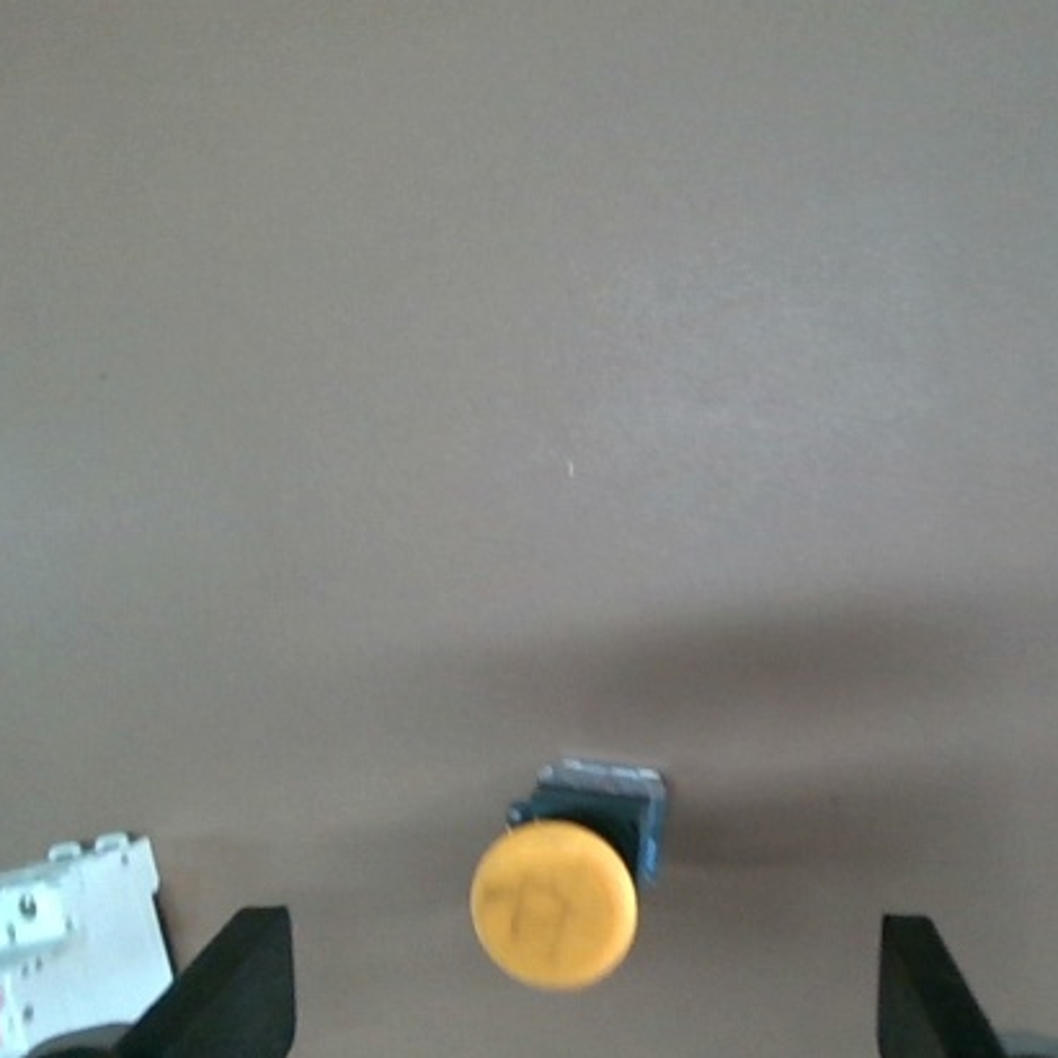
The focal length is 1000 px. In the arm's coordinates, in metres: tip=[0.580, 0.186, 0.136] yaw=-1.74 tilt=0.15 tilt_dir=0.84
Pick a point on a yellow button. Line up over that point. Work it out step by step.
Yellow button: at (556, 901)
Going straight down, the gripper lands at: (679, 757)
Gap right in the image ≈ -0.021 m
Gap up in the image ≈ -0.018 m
Image right, in the arm's axes = (cos(yaw), sin(yaw)) = (cos(-1.74), sin(-1.74)) = (-0.168, -0.986)
Image up, in the arm's axes = (-sin(yaw), cos(yaw)) = (0.986, -0.168)
Move = gap right × image right + gap up × image up = -0.021 × (-0.168, -0.986) + (-0.018) × (0.986, -0.168) = (-0.014, 0.024) m
New position = tip + move = (0.580, 0.186) + (-0.014, 0.024) = (0.566, 0.210) m
Length of the move = √((-0.014)² + 0.024²) = 0.028 m
Lined up before the move (within 0.02 m)? 0.028 ≥ 0.02, so no
